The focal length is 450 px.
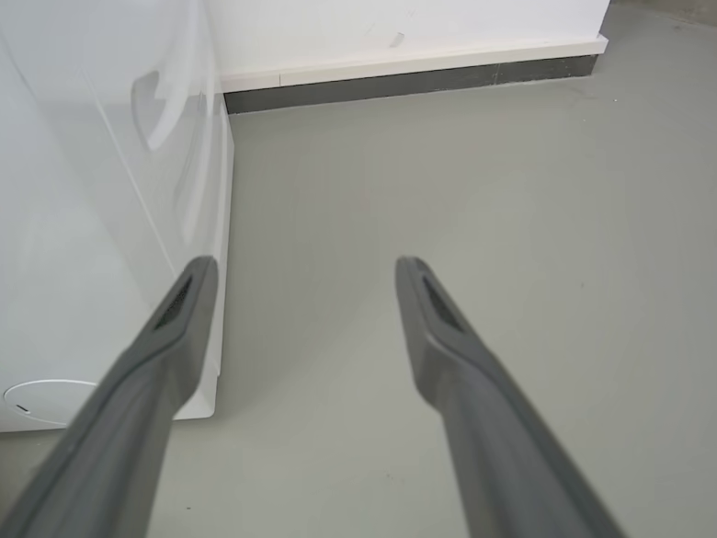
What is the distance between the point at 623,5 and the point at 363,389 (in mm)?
1125

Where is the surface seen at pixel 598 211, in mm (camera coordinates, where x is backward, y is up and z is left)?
(-670, 81, -329)

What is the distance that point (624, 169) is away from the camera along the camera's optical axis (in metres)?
0.726

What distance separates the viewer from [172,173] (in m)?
0.365

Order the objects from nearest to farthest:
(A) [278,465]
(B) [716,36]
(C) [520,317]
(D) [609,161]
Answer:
1. (A) [278,465]
2. (C) [520,317]
3. (D) [609,161]
4. (B) [716,36]

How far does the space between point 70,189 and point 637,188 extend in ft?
2.419

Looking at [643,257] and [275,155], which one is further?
[275,155]

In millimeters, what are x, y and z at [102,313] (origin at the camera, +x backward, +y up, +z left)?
(-282, -29, 169)

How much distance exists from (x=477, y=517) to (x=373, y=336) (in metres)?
0.464

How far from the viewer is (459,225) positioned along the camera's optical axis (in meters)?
0.650

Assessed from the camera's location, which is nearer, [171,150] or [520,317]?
[171,150]

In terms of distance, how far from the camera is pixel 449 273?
59.7 centimetres

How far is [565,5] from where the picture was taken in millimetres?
764

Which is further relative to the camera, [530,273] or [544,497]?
[530,273]

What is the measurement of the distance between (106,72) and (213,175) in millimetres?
314

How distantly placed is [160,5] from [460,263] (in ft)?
1.464

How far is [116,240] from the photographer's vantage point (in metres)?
0.240

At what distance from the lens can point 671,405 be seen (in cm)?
50.0

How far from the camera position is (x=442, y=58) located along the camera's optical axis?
79.2cm

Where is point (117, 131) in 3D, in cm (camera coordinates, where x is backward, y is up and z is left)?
(-25.1, 8.2, 14.4)

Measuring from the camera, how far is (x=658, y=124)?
798 millimetres

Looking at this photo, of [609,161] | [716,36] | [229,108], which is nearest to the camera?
[609,161]

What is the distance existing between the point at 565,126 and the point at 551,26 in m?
0.174
